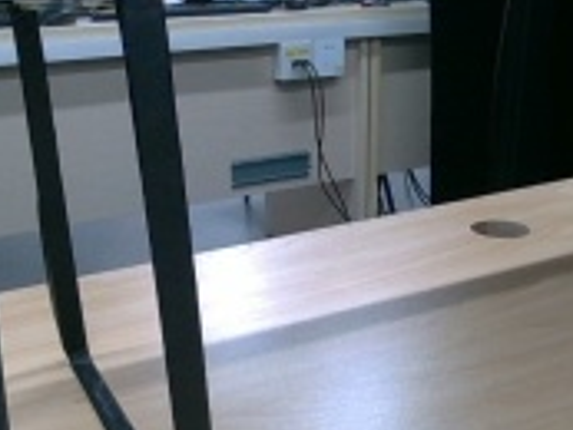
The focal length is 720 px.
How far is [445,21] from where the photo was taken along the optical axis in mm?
1294

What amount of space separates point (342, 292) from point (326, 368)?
0.291 ft

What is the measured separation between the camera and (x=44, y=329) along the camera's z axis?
1.171ft

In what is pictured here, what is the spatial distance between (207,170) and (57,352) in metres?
0.980

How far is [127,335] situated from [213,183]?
986 millimetres

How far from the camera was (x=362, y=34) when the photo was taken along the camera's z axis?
1.389m

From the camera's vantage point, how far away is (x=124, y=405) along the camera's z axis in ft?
0.919

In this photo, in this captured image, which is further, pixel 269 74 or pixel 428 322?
pixel 269 74

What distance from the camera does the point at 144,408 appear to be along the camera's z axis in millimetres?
277

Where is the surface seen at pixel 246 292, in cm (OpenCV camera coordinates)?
(-2.2, 4.3, 39.3)

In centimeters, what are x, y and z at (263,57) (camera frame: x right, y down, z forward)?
(-4.4, -27.9, 131.7)

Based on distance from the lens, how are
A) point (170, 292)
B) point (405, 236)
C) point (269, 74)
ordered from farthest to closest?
1. point (269, 74)
2. point (405, 236)
3. point (170, 292)

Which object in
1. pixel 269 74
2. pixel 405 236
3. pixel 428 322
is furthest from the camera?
pixel 269 74

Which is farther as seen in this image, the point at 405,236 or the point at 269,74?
the point at 269,74

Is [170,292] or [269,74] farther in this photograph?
[269,74]

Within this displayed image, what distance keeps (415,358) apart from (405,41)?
1.210 metres

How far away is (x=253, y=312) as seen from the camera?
367 millimetres

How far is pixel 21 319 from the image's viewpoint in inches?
14.53

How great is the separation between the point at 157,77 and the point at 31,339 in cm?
23.4

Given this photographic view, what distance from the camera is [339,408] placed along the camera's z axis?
0.276 meters

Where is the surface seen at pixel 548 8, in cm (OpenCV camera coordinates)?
(39.5, -31.2, 114.0)

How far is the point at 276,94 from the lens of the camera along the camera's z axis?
134.9 cm
